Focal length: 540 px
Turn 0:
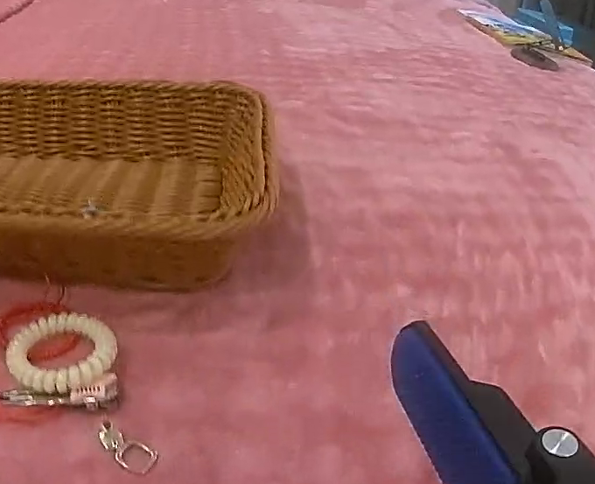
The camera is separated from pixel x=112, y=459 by 20 centimeters.
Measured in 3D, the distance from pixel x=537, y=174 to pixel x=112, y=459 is 42 centimeters.
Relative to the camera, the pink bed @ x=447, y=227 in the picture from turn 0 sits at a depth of 37 centimeters.
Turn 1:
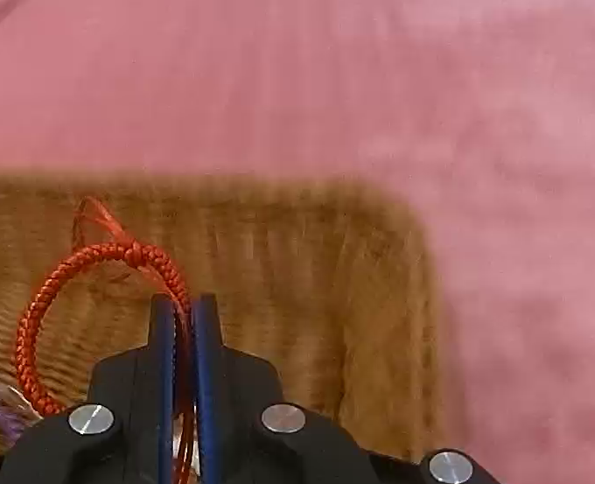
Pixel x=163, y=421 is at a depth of 8 centimeters.
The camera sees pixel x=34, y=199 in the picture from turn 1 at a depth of 24 centimeters.
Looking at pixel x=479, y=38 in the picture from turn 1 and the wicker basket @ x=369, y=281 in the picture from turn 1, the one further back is pixel x=479, y=38 in the picture from turn 1.
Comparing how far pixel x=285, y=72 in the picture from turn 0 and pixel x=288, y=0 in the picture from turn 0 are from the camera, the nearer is pixel x=285, y=72 in the picture from turn 0.
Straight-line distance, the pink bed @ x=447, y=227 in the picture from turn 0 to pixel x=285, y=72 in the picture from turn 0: 33 centimeters.
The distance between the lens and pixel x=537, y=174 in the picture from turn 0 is 46 centimeters.
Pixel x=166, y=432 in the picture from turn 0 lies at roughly 22 centimeters from the camera.
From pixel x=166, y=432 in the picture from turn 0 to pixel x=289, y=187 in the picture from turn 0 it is 22 centimeters.
